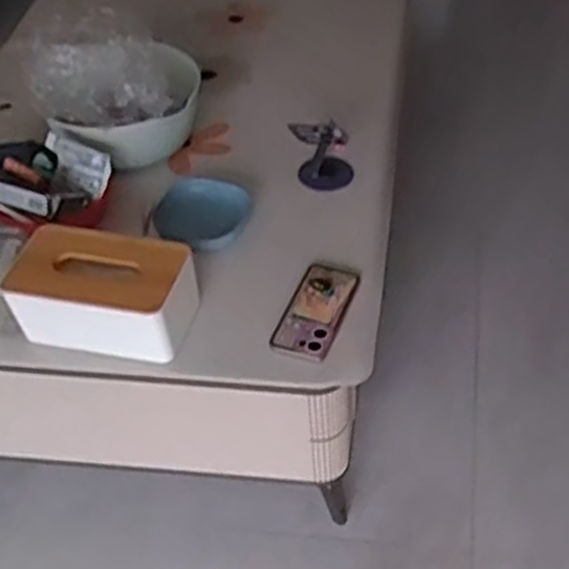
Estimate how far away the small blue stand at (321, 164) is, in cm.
124.3
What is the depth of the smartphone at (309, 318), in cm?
105.7
